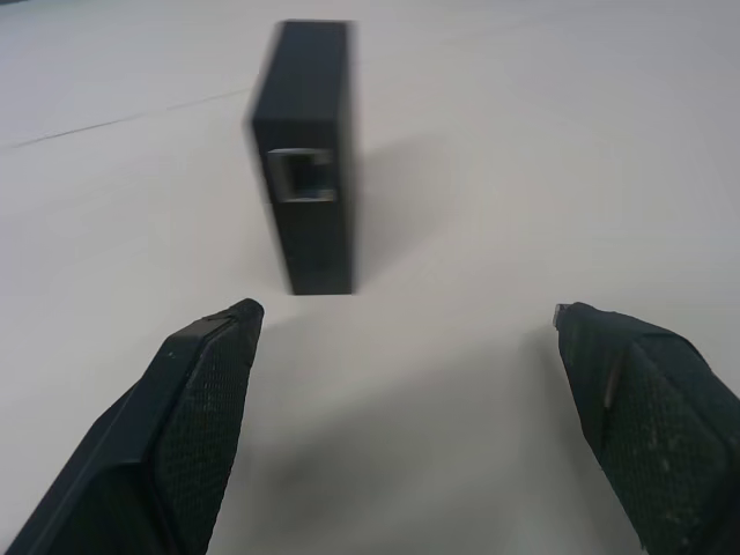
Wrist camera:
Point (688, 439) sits 6 cm from the camera.
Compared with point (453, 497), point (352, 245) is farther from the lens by 3 cm.
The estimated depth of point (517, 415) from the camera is 10 cm.
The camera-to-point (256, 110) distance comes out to 9 cm.
